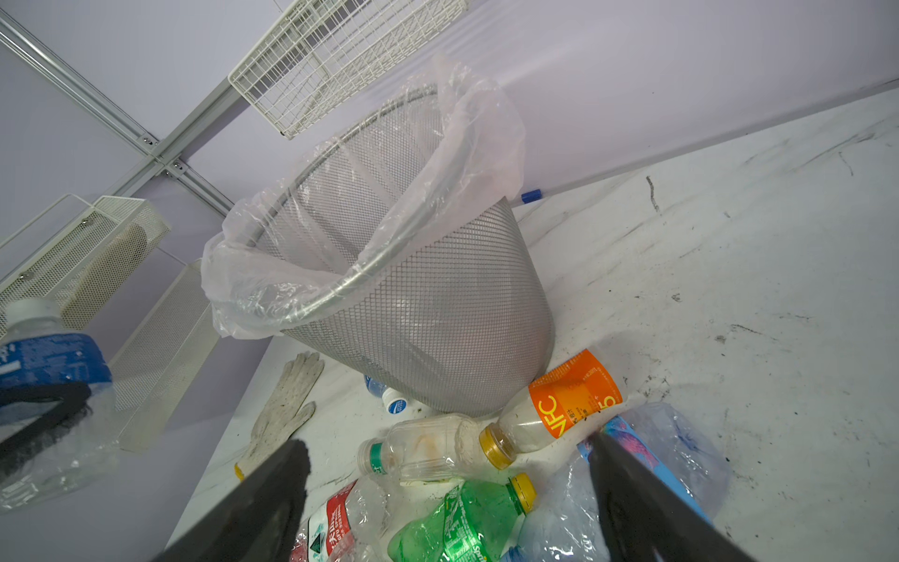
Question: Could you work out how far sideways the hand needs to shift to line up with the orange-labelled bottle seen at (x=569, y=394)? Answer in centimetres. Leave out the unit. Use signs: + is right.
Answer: +12.1

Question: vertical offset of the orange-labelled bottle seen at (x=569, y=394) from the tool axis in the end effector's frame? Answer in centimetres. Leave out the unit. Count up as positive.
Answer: -14.2

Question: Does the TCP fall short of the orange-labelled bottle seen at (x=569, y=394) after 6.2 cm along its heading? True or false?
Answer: True

